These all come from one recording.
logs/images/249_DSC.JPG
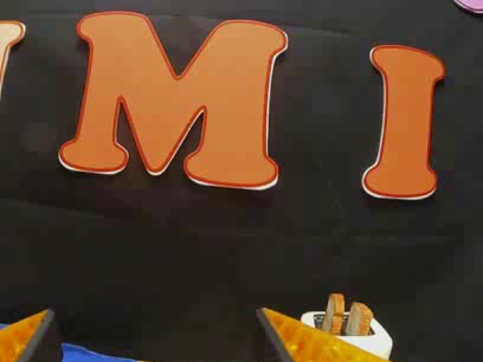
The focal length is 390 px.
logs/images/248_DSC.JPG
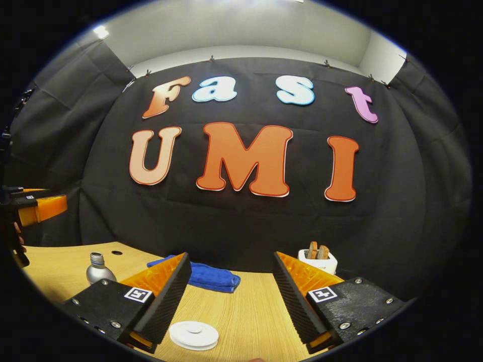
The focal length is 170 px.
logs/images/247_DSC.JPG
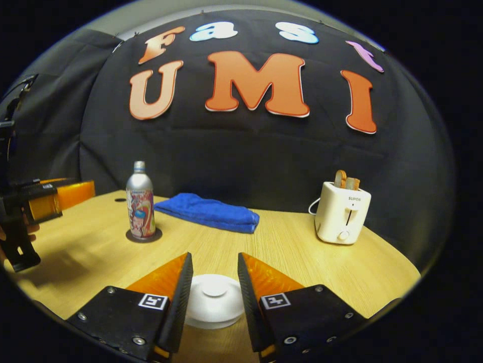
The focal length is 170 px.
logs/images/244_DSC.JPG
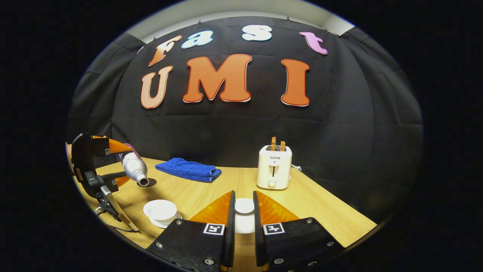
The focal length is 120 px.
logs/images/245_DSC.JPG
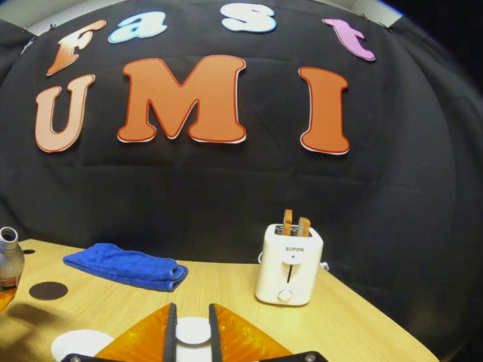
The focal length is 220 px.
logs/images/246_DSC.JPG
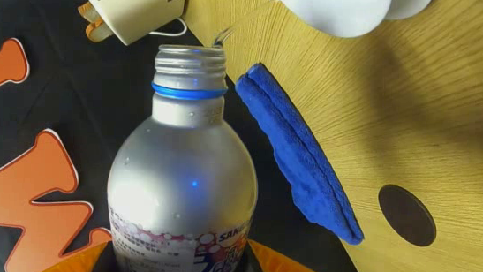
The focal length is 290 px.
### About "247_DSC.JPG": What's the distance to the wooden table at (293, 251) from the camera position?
Roughly 33.8 centimetres from the viewpoint.

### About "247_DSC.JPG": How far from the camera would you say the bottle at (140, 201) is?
Around 28.8 centimetres.

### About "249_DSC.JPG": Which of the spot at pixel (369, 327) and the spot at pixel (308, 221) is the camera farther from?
The spot at pixel (308, 221), I'd say.

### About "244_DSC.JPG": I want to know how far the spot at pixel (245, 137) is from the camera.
Maybe 61.4 centimetres.

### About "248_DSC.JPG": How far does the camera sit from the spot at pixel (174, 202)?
Close to 64.0 centimetres.

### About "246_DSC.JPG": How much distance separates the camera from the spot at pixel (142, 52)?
The camera is 50.1 centimetres from the spot at pixel (142, 52).

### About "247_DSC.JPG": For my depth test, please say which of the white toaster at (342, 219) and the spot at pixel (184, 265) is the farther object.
The white toaster at (342, 219) is deeper.

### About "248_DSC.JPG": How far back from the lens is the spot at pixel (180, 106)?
Roughly 68.5 centimetres.

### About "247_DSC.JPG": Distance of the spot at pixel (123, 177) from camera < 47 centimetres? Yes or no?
No.

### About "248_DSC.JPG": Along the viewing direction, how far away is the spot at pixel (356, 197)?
52.7 centimetres from the camera.

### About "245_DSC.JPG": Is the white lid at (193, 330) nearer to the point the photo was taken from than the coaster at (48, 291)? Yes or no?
Yes.

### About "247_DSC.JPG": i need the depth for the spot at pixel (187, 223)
Somewhere near 45.1 centimetres.

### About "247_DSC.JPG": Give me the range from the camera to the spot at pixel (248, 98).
It's 49.7 centimetres away.

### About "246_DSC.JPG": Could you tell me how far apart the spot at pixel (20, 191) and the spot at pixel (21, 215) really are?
~4.5 centimetres

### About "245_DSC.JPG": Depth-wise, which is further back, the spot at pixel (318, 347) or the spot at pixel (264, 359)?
The more distant is the spot at pixel (318, 347).

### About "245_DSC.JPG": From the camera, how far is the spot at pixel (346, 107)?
Maybe 54.7 centimetres.

